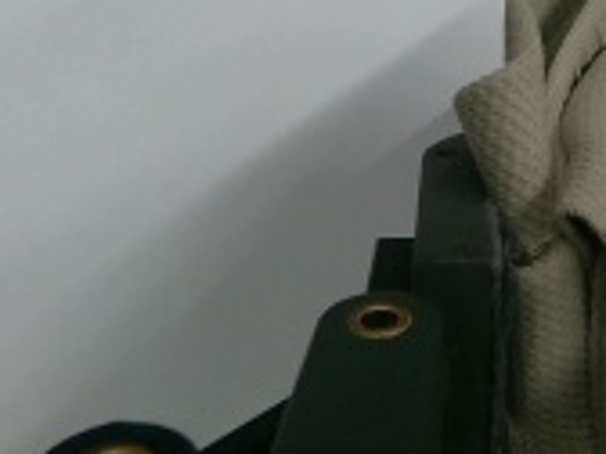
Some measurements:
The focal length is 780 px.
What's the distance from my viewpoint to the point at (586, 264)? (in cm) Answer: 8.1 cm.
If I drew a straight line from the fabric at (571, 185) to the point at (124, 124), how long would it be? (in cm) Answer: 14.6 cm.
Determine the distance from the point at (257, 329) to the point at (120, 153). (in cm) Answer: 5.9 cm.
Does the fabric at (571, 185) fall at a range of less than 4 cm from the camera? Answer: Nope.
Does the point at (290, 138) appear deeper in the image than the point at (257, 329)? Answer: Yep.
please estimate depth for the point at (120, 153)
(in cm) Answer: 20.2 cm.
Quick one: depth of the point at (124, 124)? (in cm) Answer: 20.7 cm.
